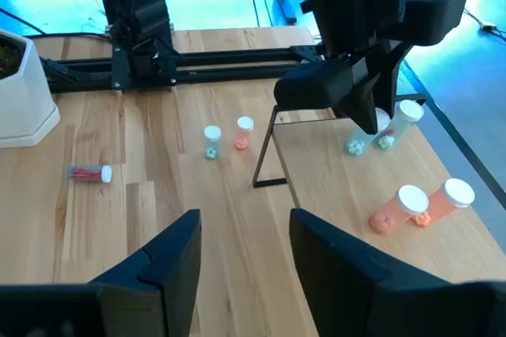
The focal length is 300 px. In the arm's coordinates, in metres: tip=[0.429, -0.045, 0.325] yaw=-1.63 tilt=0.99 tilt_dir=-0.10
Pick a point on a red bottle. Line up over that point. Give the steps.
Red bottle: at (90, 174)
Going straight down, the gripper lands: below the picture
Offset right in the picture ≈ -0.197 m
Offset up in the picture ≈ 0.220 m
Picture right, in the arm's axes = (cos(yaw), sin(yaw)) = (cos(-1.63), sin(-1.63)) = (-0.059, -0.998)
Picture up, in the arm's axes = (-sin(yaw), cos(yaw)) = (0.998, -0.059)
Move = offset right × picture right + offset up × picture up = -0.197 × (-0.059, -0.998) + 0.220 × (0.998, -0.059) = (0.231, 0.184) m
Goal = tip + move = (0.429, -0.045) + (0.231, 0.184) = (0.660, 0.139) m
Length of the move = √(0.231² + 0.184²) = 0.295 m
Lined up before moving (within 0.02 m)? 0.295 ≥ 0.02, so no
